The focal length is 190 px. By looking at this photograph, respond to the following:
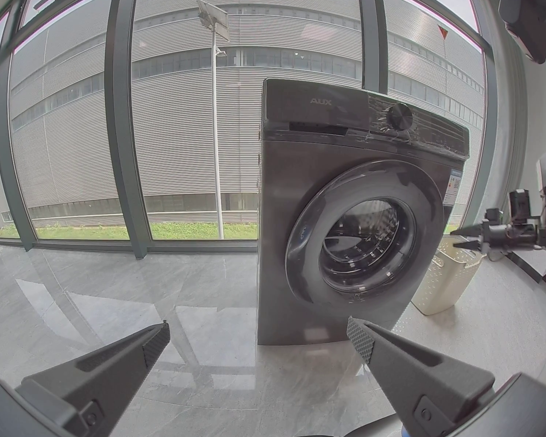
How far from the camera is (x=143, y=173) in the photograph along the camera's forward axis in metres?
1.042

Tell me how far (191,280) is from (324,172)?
91.5 cm

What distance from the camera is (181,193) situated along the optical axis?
3.718 feet

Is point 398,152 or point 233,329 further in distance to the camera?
point 233,329

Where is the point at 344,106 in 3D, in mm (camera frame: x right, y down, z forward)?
(144, -221, 337)

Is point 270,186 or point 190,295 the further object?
point 190,295

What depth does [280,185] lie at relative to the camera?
0.397 meters

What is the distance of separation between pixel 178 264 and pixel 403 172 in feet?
3.953

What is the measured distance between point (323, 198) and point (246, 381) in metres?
0.634

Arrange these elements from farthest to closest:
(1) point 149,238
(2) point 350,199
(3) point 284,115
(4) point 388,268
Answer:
1. (1) point 149,238
2. (4) point 388,268
3. (2) point 350,199
4. (3) point 284,115

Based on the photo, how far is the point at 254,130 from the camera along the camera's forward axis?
3.406ft

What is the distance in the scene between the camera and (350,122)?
0.345m

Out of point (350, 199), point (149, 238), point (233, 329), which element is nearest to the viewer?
point (350, 199)

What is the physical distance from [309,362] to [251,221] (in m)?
0.899

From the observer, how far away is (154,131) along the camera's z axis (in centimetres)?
95.4

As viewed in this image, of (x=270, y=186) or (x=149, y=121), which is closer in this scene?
(x=270, y=186)

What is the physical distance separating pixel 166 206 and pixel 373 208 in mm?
1192

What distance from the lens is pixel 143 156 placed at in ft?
3.281

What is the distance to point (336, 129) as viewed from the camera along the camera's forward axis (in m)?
0.355

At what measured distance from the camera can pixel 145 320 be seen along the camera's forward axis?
66.8cm

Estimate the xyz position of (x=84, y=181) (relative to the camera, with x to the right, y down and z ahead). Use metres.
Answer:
(-1.352, -0.293, 0.977)

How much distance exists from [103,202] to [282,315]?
1.420 metres

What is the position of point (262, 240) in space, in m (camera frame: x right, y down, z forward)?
(-0.026, 0.053, 0.449)
